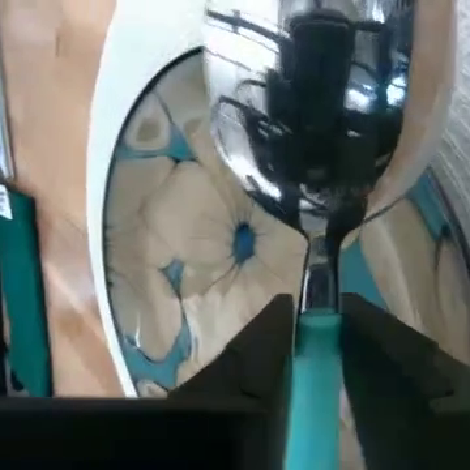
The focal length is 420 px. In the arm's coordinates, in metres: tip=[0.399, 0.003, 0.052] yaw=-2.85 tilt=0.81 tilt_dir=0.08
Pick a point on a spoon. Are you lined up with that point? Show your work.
Spoon: at (313, 342)
Going straight down, the gripper lands at: (391, 278)
Offset right in the image ≈ 0.012 m (as if seen from straight overhead; perspective puts the point's pixel left of the landing spot)
Offset up in the image ≈ -0.002 m
Image right, in the arm's axes = (cos(yaw), sin(yaw)) = (cos(-2.85), sin(-2.85)) = (-0.958, -0.287)
Image up, in the arm's axes = (-sin(yaw), cos(yaw)) = (0.287, -0.958)
Move = offset right × image right + offset up × image up = 0.012 × (-0.958, -0.287) + (-0.002) × (0.287, -0.958) = (-0.012, -0.002) m
Goal = tip + move = (0.399, 0.003) + (-0.012, -0.002) = (0.387, 0.001) m
Distance to move = √((-0.012)² + (-0.002)²) = 0.012 m
Lined up (within 0.02 m)? 0.012 < 0.02, so yes
